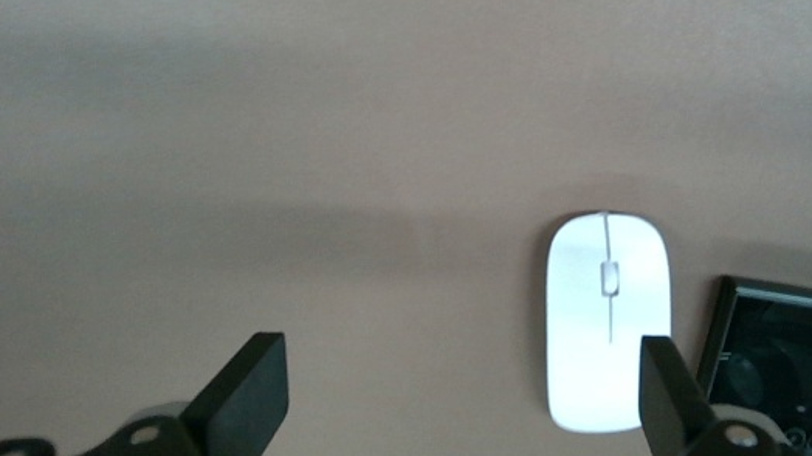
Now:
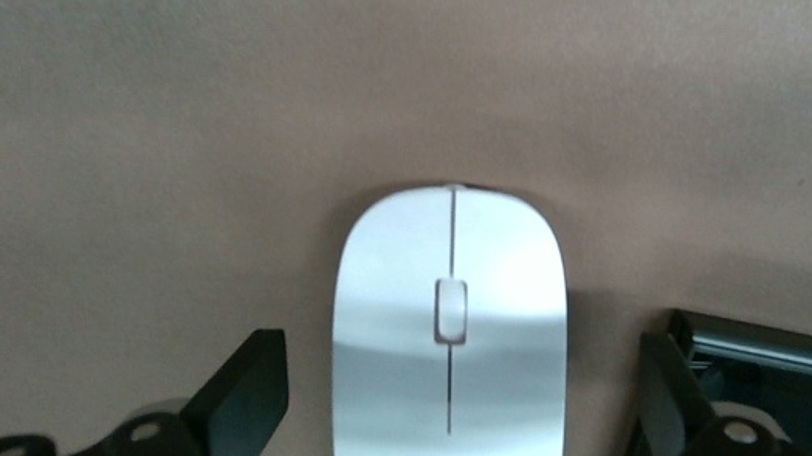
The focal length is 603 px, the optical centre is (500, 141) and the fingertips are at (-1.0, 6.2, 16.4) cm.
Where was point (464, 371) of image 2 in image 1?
[618, 310]
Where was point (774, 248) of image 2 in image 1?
[778, 238]
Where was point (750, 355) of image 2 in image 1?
[768, 297]
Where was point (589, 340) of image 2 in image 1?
[679, 294]
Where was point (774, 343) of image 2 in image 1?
[781, 290]
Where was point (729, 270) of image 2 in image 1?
[753, 251]
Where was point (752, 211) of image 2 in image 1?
[765, 217]
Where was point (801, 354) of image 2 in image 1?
[798, 295]
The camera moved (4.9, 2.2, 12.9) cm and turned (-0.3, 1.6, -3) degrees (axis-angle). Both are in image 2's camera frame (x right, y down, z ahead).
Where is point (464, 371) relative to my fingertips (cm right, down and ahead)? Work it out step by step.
Same point in image 1: (618, 310)
Lens distortion: small
With the camera's turn undone = (618, 310) rotated by (0.3, -1.6, 3) degrees = (592, 311)
Disparity in x = 592 − 464 = 128 px
Pixels from centre = 592 − 500 = 92 px
Depth = (focal length × move right − pixels from centre × move ahead) / disparity = (603 × 4.9 − 92 × 12.9) / 128 = (2954.7 − 1186.8) / 128 = 1767.9 / 128 = 13.8 cm
Right of the camera = (x − centre x) × depth / focal length = (464 − 500) × 13.8 / 603 = -0.8 cm
Down from the camera = (y − centre y) × depth / focal length = (371 − 141) × 13.8 / 603 = 5.3 cm
From the fingertips = (right, down, depth) − fingertips = (-0.8, 5.3, 13.8) − (-1.0, 6.2, 16.4) = (0.2, -0.9, -2.6) cm
Is that point where the fingertips would close? maybe
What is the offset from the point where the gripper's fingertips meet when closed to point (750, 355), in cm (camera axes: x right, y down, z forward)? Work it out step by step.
Same point in image 1: (768, 297)
Lens distortion: small
With the camera's turn undone = (768, 297) rotated by (0.3, -1.6, 3) degrees = (739, 305)
Disparity in y = 305 − 355 = -50 px
Pixels from centre = 305 − 141 = 164 px
Depth = (focal length × move down − pixels from centre × move ahead) / disparity = (603 × 2.2 − 164 × 12.9) / (-50) = (1326.6 − 2115.6) / (-50) = -789 / (-50) = 15.8 cm
Right of the camera = (x − centre x) × depth / focal length = (750 − 500) × 15.8 / 603 = 6.6 cm
Down from the camera = (y − centre y) × depth / focal length = (355 − 141) × 15.8 / 603 = 5.6 cm
From the fingertips = (right, down, depth) − fingertips = (6.6, 5.6, 15.8) − (-1.0, 6.2, 16.4) = (7.6, -0.6, -0.6) cm
Is that point where the fingertips would close? no
